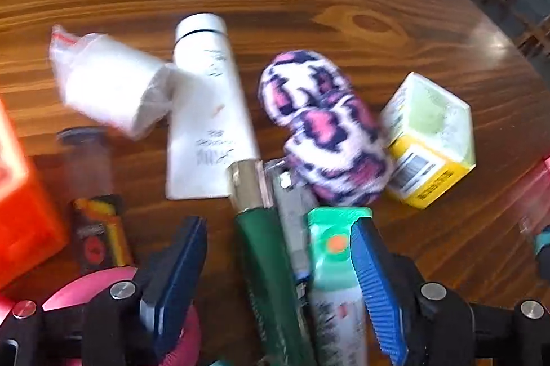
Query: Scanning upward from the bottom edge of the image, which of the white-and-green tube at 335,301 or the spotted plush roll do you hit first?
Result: The white-and-green tube
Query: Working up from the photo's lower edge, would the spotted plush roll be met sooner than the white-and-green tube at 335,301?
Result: No
